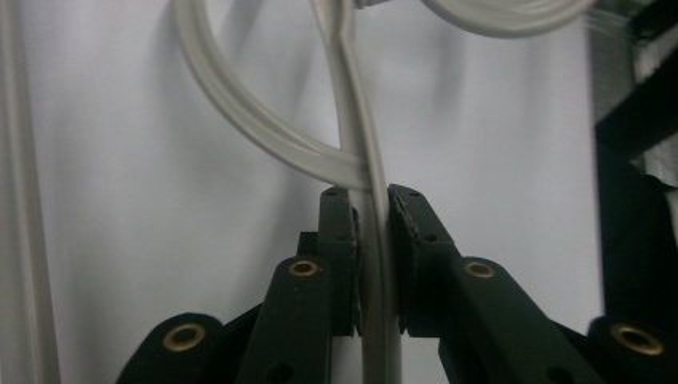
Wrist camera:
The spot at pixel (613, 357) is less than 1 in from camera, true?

Nope.

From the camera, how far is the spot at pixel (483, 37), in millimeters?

Depth: 160 mm.

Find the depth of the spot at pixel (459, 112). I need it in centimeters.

Close to 14.4 cm.

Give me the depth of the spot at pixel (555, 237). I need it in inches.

I'd estimate 5.3 in.

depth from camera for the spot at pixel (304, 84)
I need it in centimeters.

Its depth is about 13.6 cm.

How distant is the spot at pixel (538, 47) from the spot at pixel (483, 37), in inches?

Just about 1.1 in.

